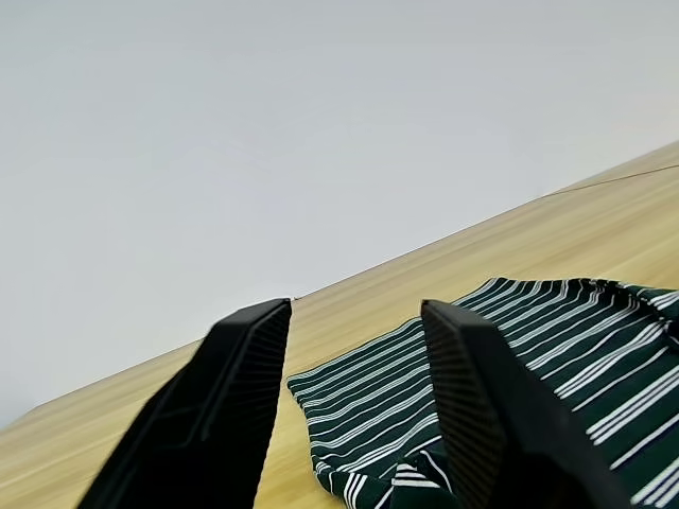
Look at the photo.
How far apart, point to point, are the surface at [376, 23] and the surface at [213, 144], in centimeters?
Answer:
Looks like 39.1 cm.
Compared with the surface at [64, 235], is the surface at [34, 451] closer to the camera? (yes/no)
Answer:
yes
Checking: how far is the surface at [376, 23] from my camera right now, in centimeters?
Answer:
It's roughly 62.1 cm from the lens.
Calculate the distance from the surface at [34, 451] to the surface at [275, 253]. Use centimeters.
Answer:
47.0 cm
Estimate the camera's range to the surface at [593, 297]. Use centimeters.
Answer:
Close to 30.5 cm.
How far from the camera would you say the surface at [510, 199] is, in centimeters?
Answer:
75.0 cm.
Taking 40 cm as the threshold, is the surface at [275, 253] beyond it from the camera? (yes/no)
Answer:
yes
